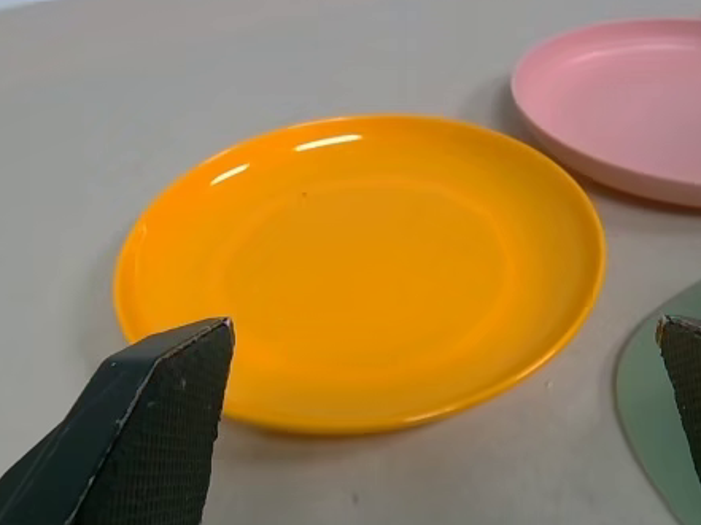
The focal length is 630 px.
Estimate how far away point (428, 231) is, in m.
0.281
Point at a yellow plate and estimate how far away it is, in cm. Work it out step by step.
Position in the image: (398, 264)
Endpoints: (116, 274), (601, 274)
Apparent size = 601 - 116 = 485 px
Actual size ≈ 19.1 cm
Distance from the camera = focal length × actual size / apparent size = 630 × 19.1 / 485 = 24.8 cm
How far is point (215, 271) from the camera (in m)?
0.266
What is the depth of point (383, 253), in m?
0.272
